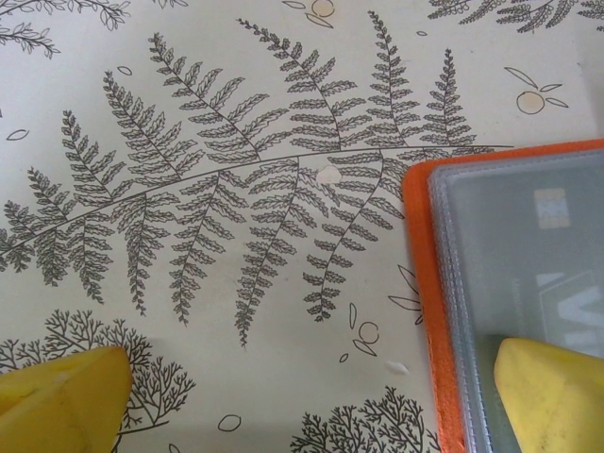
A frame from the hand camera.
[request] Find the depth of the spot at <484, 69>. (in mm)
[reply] 117
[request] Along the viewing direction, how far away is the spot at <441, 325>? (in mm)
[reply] 102
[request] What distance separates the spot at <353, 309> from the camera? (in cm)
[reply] 10.5
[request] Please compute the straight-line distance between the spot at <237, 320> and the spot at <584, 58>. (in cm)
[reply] 13.6
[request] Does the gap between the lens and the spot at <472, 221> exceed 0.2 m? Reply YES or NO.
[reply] NO
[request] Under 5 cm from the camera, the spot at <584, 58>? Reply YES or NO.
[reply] NO
